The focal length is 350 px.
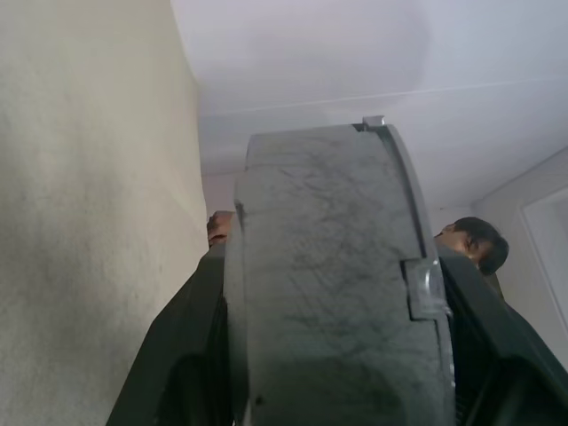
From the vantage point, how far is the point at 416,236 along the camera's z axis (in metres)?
0.063

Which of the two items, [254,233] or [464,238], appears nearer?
[254,233]

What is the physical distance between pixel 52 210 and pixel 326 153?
0.167 metres

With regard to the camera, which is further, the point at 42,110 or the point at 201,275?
the point at 42,110

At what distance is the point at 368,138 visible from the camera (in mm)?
77

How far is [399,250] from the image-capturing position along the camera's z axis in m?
0.062

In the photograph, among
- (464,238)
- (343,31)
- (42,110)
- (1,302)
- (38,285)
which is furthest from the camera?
(464,238)

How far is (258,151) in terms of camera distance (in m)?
0.077

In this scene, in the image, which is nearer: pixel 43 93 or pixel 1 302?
pixel 1 302

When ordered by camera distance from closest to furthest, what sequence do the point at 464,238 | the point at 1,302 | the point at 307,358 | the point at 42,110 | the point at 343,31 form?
the point at 307,358
the point at 1,302
the point at 42,110
the point at 343,31
the point at 464,238

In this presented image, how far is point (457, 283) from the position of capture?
6.7 cm

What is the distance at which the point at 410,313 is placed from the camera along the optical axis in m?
0.058

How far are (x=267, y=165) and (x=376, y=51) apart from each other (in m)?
0.853

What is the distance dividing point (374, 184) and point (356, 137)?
0.048ft

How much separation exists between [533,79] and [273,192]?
1099 millimetres

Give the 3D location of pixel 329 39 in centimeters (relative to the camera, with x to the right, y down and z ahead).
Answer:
(10.6, -39.9, 78.4)

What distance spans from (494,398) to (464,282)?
0.020 meters

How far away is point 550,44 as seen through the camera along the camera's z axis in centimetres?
82.2

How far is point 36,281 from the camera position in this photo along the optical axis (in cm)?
15.7

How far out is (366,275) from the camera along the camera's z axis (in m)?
0.060

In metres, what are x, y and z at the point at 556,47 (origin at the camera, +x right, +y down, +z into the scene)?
(0.662, -0.407, 0.828)

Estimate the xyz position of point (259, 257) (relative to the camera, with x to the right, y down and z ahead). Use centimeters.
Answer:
(-0.4, 0.8, 6.2)

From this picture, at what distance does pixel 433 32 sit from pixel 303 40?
0.298 metres
